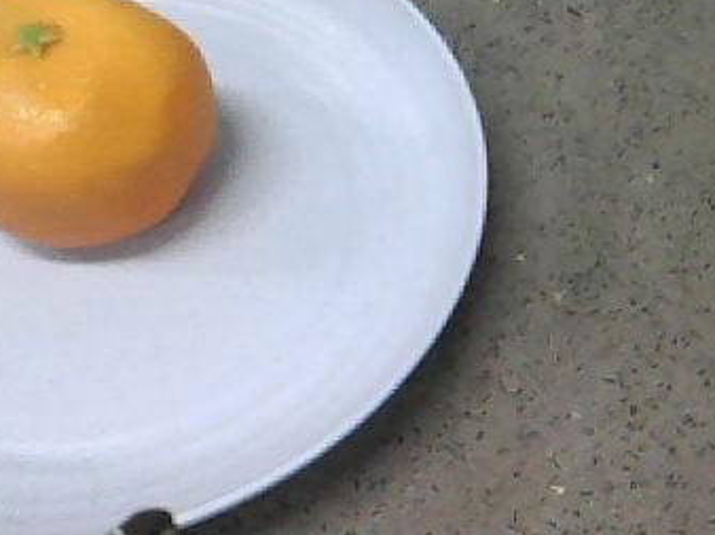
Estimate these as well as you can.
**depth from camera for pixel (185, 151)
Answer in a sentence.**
The camera sees pixel (185, 151) at a depth of 0.286 m.

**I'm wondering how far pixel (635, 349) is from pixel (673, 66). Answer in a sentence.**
The actual distance between pixel (673, 66) and pixel (635, 349) is close to 0.115 m.

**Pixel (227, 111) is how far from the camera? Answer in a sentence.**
The distance from the camera to pixel (227, 111) is 0.338 m.

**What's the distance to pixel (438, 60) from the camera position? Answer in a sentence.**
In this image, the depth of pixel (438, 60) is roughly 0.312 m.

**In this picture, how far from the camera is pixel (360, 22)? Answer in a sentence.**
Along the camera's viewing axis, pixel (360, 22) is 0.333 m out.

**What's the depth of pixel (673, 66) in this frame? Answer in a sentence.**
The depth at pixel (673, 66) is 0.350 m.

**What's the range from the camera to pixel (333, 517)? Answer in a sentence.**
Along the camera's viewing axis, pixel (333, 517) is 0.264 m out.

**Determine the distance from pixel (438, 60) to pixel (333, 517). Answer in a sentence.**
The actual distance between pixel (438, 60) and pixel (333, 517) is close to 0.138 m.

